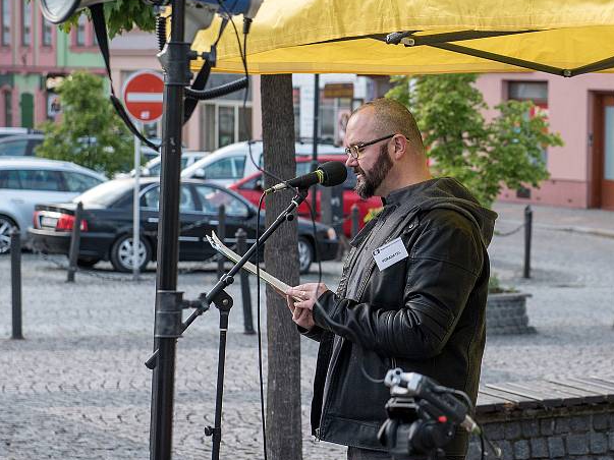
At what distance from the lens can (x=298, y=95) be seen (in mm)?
44326

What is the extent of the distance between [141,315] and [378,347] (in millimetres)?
11154

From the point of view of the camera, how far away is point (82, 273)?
18.4 meters

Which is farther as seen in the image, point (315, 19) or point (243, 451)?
point (243, 451)

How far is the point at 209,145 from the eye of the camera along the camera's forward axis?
160 feet

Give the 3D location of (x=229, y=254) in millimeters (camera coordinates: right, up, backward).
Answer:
(-235, -76, -4409)

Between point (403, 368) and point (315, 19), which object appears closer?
point (403, 368)

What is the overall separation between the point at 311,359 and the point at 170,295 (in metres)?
8.21

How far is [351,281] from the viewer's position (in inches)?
175

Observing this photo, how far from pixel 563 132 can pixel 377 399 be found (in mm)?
31283

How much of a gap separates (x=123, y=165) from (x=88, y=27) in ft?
94.9

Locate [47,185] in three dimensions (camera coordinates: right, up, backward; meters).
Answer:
(-4.01, 0.68, -22.51)

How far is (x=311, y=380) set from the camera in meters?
11.0

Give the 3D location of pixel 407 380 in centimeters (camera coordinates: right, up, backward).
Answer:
(25, -37, -355)

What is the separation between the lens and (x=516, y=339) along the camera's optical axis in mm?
13693

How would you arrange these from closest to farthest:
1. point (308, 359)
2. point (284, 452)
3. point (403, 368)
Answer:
point (403, 368), point (284, 452), point (308, 359)

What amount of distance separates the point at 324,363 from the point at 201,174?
72.5 feet

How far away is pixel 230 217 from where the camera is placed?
19.8 meters

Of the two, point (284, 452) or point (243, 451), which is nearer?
point (284, 452)

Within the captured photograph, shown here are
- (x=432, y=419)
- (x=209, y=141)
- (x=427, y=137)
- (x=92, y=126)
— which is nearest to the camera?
(x=432, y=419)

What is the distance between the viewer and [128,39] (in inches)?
1995

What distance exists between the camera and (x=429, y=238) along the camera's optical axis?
165 inches

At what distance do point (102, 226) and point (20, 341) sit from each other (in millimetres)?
6374
